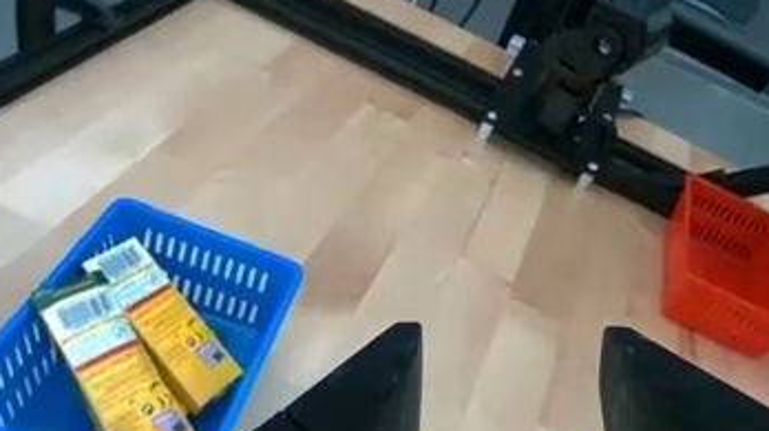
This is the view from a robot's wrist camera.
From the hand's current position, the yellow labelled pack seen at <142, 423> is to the left.
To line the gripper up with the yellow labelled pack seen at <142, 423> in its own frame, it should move 15cm to the left and 14cm down.
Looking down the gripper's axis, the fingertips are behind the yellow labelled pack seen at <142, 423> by 19cm.
